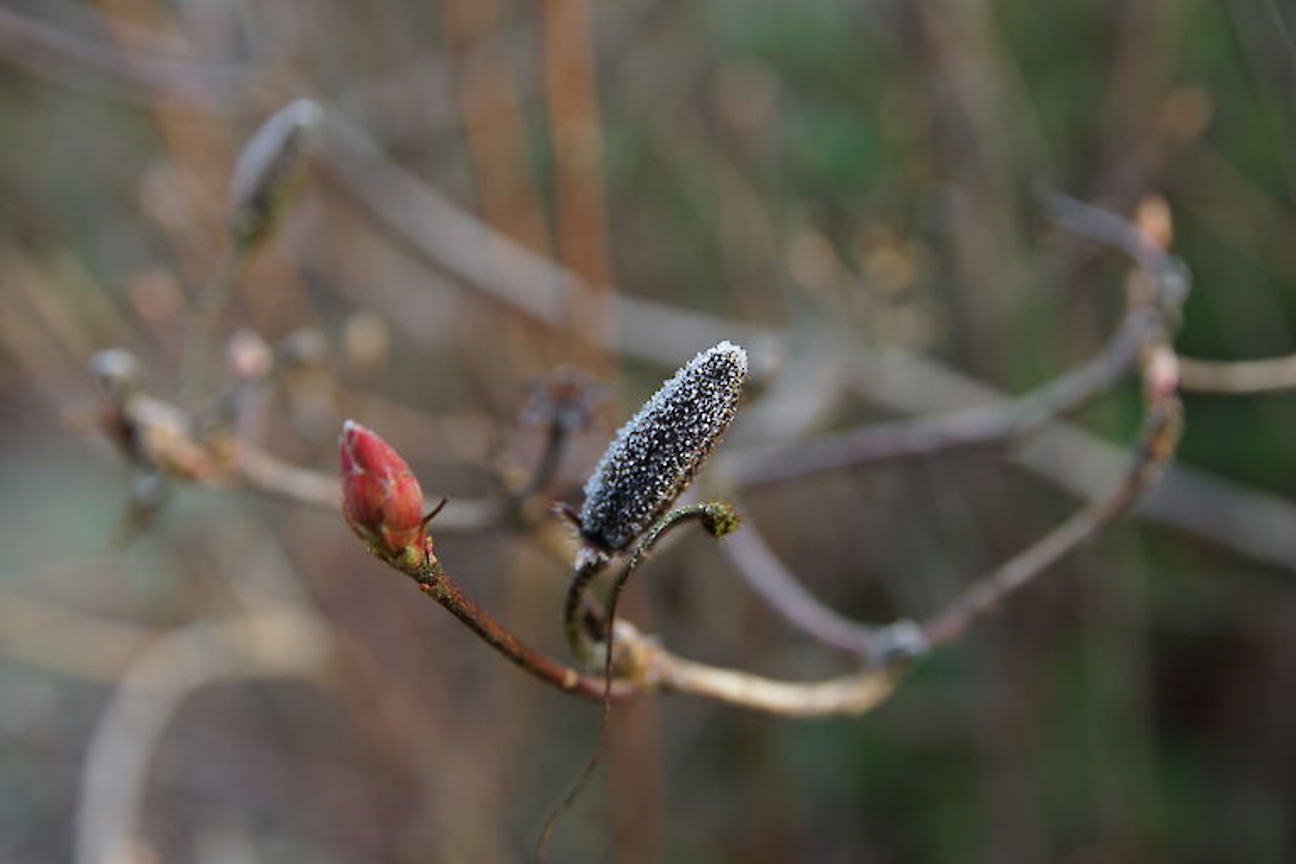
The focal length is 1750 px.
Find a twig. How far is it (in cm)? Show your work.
Location: (503, 637)
Edge pixels: (387, 561), (626, 697)
Size in pixels = sqrt((626 - 387)**2 + (697 - 561)**2) = 275 px
True size ~ 2.2 cm
Distance = focal length * true size / size in pixels = 1750 * 2.2 / 275 = 14.0 cm
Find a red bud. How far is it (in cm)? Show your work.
Location: (380, 495)
Edge pixels: (348, 421), (405, 552)
Size in pixels = sqrt((405 - 348)**2 + (552 - 421)**2) = 143 px
True size ~ 1.1 cm
Distance = focal length * true size / size in pixels = 1750 * 1.1 / 143 = 13.5 cm
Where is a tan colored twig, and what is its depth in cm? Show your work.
Location: (1065, 532)
Edge pixels: (930, 643), (1180, 427)
Size in pixels = sqrt((1180 - 930)**2 + (643 - 427)**2) = 330 px
True size ~ 3.4 cm
Distance = focal length * true size / size in pixels = 1750 * 3.4 / 330 = 18.0 cm
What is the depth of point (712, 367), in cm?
13.4
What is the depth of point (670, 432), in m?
0.14
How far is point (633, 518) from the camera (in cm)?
13.9
